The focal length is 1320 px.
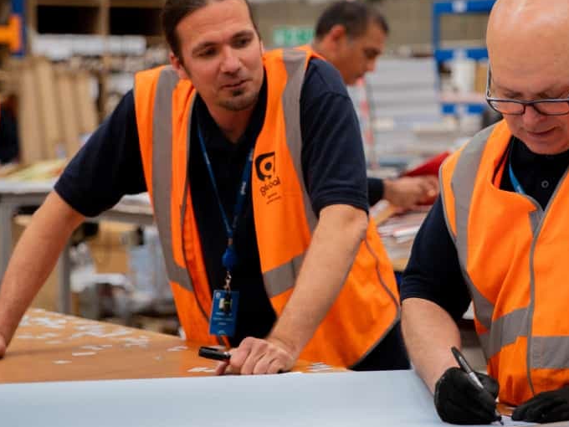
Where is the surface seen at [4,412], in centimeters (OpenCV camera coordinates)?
(-41, 29, 199)

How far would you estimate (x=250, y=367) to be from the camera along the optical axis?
2.43 m

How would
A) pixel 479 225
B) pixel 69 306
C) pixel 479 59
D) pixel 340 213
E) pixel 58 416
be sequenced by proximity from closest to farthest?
1. pixel 58 416
2. pixel 479 225
3. pixel 340 213
4. pixel 69 306
5. pixel 479 59

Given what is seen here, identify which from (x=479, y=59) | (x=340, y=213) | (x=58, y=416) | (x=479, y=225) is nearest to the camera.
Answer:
(x=58, y=416)

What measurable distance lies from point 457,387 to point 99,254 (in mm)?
7000

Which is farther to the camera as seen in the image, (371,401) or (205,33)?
(205,33)

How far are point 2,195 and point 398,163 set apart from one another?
236 centimetres

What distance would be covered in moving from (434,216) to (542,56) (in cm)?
45

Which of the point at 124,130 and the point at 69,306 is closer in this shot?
the point at 124,130

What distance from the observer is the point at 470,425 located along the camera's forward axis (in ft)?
6.80

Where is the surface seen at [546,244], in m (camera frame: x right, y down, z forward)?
(0.47, 0.06, 2.36)

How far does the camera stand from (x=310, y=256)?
110 inches

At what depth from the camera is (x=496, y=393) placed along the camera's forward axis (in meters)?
2.10

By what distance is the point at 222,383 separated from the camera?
7.08 feet

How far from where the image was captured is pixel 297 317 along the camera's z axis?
2674 mm

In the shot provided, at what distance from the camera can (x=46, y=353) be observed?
2848mm

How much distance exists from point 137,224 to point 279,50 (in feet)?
10.9

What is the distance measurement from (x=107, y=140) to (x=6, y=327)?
0.54 metres

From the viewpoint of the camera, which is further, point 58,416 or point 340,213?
point 340,213

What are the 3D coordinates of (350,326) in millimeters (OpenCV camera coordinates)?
(159, 271, 3197)

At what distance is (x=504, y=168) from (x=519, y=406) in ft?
1.69

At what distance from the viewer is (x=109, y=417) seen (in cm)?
202

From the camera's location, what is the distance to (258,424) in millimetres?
2041
